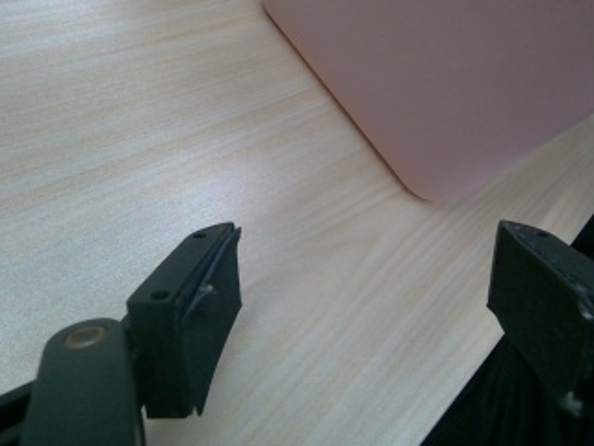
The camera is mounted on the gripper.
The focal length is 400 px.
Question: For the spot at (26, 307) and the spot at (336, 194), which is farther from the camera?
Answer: the spot at (336, 194)

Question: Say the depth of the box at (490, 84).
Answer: about 14.3 cm

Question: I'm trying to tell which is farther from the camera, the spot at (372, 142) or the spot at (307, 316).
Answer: the spot at (372, 142)

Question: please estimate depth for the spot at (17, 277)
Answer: about 12.8 cm

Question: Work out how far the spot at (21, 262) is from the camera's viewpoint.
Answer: about 13.0 cm

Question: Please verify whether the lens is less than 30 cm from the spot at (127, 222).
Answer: yes

